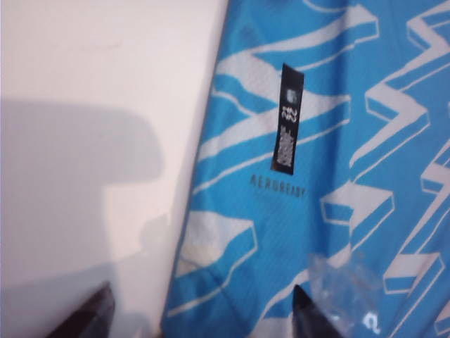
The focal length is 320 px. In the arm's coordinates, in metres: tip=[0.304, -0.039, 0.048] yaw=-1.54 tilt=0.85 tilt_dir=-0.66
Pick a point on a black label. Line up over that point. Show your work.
Black label: at (287, 118)
Going straight down, the gripper lands at: (165, 281)
Error right in the picture ≈ 0.054 m
Error up in the picture ≈ 0.068 m
Picture right, in the arm's axes = (cos(yaw), sin(yaw)) = (cos(-1.54), sin(-1.54)) = (0.031, -1.000)
Picture up, in the arm's axes = (-sin(yaw), cos(yaw)) = (1.000, 0.031)
Move = error right × picture right + error up × picture up = 0.054 × (0.031, -1.000) + 0.068 × (1.000, 0.031) = (0.070, -0.052) m
Goal = tip + move = (0.304, -0.039) + (0.070, -0.052) = (0.374, -0.091) m
Distance to move = √(0.070² + (-0.052)²) = 0.087 m
Lined up before moving (within 0.02 m)? 0.087 ≥ 0.02, so no
